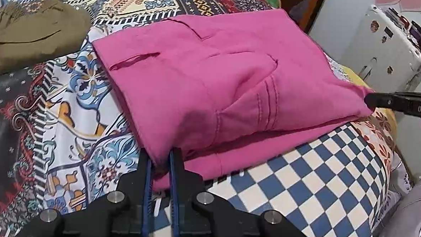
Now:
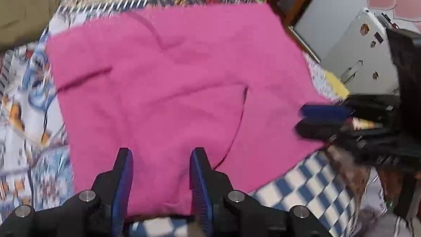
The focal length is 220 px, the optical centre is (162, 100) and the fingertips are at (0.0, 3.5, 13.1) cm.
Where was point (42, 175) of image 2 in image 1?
[100, 163]
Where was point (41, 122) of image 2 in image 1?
[93, 118]
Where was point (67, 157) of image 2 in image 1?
[127, 145]
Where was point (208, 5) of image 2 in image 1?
[231, 14]
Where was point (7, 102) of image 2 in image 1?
[52, 107]
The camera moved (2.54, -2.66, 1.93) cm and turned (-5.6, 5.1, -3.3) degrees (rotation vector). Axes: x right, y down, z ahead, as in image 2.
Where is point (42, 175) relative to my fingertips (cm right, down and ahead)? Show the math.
Same point in image 1: (100, 163)
Lens distortion: too large to triangulate
Depth by eye ≈ 14.0 cm
Right of the camera ≈ -9.1 cm
Down from the camera ≈ 5.6 cm
From the fingertips = (right, down, depth) − fingertips = (-9.1, 5.6, 14.0) − (0.0, 3.5, 13.1) = (-9.1, 2.1, 0.9) cm
Would the fingertips close on that exact spot? no
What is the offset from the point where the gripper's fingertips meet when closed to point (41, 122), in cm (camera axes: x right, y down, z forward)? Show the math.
Same point in image 1: (93, 118)
Lens distortion: too large to triangulate
Depth by eye ≈ 18.6 cm
Right of the camera ≈ -11.5 cm
Down from the camera ≈ 2.1 cm
From the fingertips = (right, down, depth) − fingertips = (-11.5, 2.1, 18.6) − (0.0, 3.5, 13.1) = (-11.5, -1.4, 5.5) cm
Would the fingertips close on that exact spot? no
